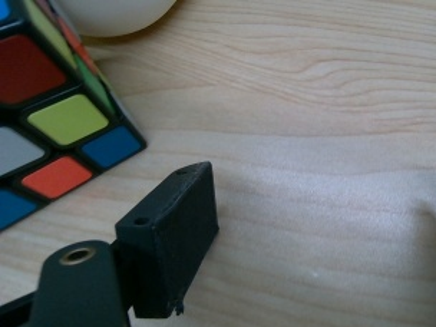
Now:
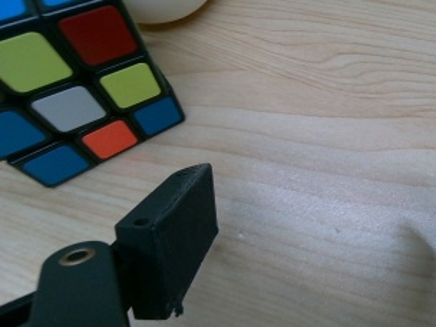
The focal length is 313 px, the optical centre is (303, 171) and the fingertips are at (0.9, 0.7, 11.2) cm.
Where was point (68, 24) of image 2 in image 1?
out of view
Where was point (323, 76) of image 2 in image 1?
[301, 88]
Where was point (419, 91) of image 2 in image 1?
[409, 100]
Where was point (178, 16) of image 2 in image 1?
[138, 27]
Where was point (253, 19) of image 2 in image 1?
[223, 25]
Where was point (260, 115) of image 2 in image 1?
[231, 137]
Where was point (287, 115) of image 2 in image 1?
[261, 136]
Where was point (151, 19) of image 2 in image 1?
[107, 32]
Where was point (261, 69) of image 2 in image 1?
[232, 83]
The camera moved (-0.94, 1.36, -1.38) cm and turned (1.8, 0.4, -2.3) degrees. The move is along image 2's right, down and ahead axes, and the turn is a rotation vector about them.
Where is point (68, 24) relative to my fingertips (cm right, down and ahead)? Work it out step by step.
Match in image 1: out of view, so can't triangulate
Depth by eye: about 7.8 cm
Right of the camera = (x - centre x) * depth / focal length = (68 - 303) * 7.8 / 313 = -5.9 cm
Down from the camera = (y - centre y) * depth / focal length = (24 - 171) * 7.8 / 313 = -3.7 cm
Offset = (right, down, depth) - fingertips = (-5.9, -3.7, 7.8) - (0.9, 0.7, 11.2) = (-6.8, -4.4, -3.4) cm
Between the fingers? no
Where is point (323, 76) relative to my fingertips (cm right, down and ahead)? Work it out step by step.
Match in image 1: (301, 88)
Lens distortion: small
With the camera's turn undone = (301, 88) rotated by (-1.8, -0.4, 2.3) degrees = (302, 98)
Parallax in y = 98 - 76 = 22 px
Pixels from centre = 98 - 171 = -73 px
Depth = (focal length * move down - pixels from centre * move ahead) / parallax = (313 * 1.36 - (-73) * (-1.38)) / 22 = (425.68 - 100.74) / 22 = 324.94 / 22 = 14.8 cm
Right of the camera = (x - centre x) * depth / focal length = (323 - 303) * 14.8 / 313 = 0.9 cm
Down from the camera = (y - centre y) * depth / focal length = (76 - 171) * 14.8 / 313 = -4.5 cm
Offset = (right, down, depth) - fingertips = (0.9, -4.5, 14.8) - (0.9, 0.7, 11.2) = (0.0, -5.2, 3.6) cm
Between the fingers? no
